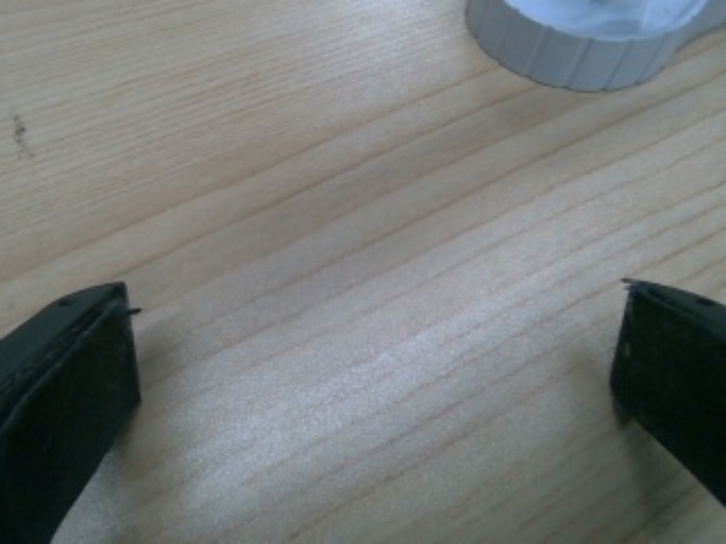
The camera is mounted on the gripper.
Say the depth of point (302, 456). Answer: 88 mm
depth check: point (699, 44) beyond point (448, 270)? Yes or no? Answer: Yes
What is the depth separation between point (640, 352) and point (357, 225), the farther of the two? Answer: 29 mm
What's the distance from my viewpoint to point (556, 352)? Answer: 101 mm
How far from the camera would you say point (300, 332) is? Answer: 99 mm
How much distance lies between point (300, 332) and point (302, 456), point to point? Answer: 24 mm
